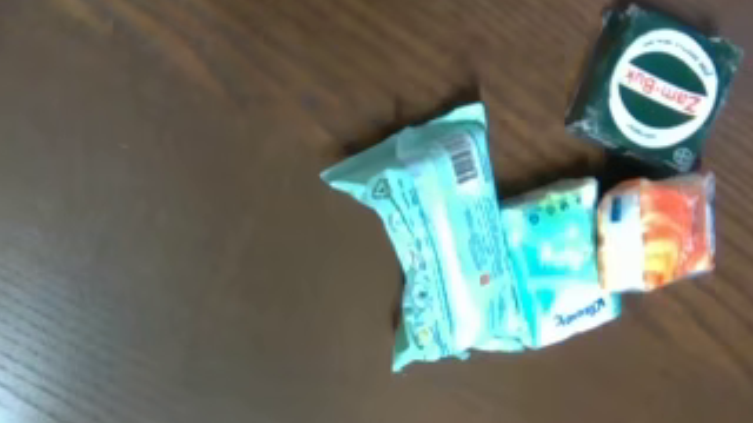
> relative to the snack bag located at (657,247), is the teal packet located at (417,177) left or right in the picture?
left
> Is the snack bag located at (657,247) less than 2 cm wide from edge to edge?
nope
> To get the snack bag located at (657,247) to the teal packet, which way does it have to go in the frame: down or up?
up
